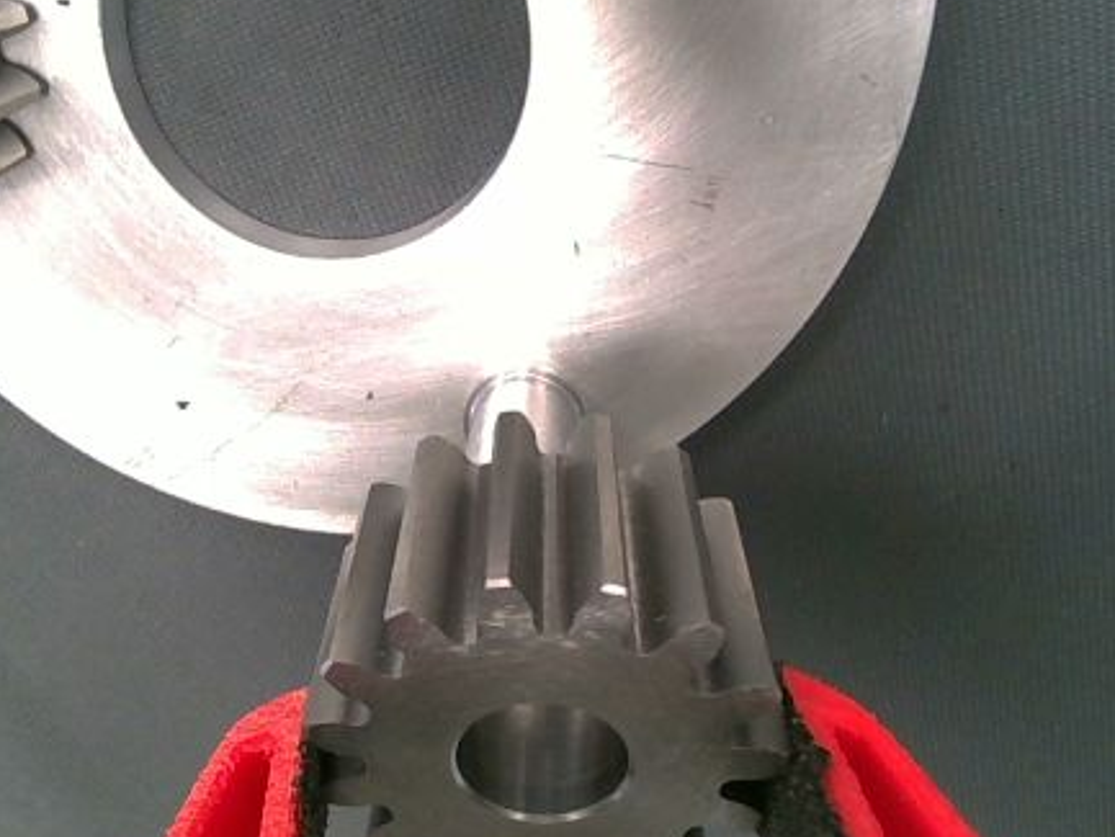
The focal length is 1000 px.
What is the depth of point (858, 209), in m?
0.121
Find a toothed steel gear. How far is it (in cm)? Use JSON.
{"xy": [539, 699], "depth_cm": 8.1}
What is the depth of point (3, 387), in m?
0.147
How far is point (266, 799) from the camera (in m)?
0.077
